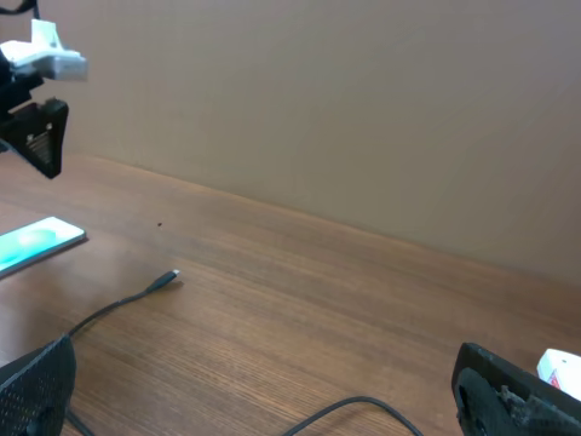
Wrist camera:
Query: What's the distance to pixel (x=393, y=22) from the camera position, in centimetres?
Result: Maybe 52.4 centimetres.
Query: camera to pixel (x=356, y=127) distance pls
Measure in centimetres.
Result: Looks like 58.7 centimetres.
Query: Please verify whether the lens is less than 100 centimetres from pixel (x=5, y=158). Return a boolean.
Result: true
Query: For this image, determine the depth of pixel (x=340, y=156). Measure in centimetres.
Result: I'd say 61.0 centimetres.
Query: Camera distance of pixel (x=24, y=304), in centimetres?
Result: Roughly 35.7 centimetres.
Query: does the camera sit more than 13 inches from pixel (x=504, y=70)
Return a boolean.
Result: true
